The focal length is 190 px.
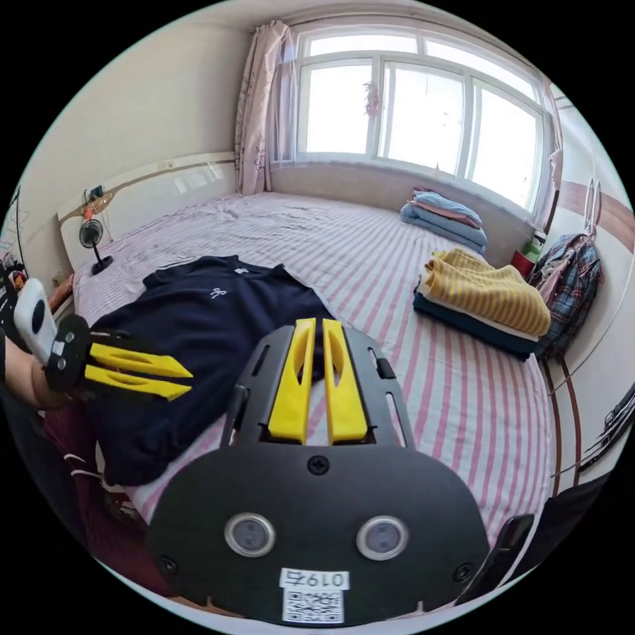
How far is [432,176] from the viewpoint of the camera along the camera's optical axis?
102.8cm

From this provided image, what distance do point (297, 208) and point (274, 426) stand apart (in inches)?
51.45

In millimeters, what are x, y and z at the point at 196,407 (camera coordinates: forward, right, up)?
(218, -176, -120)

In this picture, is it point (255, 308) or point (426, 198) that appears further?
point (426, 198)

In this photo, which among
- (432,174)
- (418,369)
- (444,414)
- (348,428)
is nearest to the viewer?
(348,428)

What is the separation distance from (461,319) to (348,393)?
0.39 meters

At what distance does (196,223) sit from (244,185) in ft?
3.21

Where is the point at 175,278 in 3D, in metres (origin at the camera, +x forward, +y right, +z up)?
(0.462, -0.440, 0.138)

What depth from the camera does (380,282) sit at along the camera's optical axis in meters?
0.47

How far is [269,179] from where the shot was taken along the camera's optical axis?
1.58m

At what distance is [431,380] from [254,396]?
288 mm

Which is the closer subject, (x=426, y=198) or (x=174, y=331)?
(x=174, y=331)

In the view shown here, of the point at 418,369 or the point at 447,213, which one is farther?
the point at 447,213

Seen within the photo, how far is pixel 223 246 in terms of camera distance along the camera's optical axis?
0.66 m

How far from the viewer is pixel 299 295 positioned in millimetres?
397

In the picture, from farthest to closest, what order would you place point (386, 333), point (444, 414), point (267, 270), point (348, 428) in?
point (267, 270) → point (386, 333) → point (444, 414) → point (348, 428)

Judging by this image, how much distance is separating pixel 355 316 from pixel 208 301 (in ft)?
1.09

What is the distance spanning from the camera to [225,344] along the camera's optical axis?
304 millimetres

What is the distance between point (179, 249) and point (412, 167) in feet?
5.60

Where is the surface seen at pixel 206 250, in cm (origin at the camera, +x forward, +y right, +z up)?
(63.3, -44.9, 29.1)

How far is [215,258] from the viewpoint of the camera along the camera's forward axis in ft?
1.70

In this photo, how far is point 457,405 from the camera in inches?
8.70

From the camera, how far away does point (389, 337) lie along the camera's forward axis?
0.33m
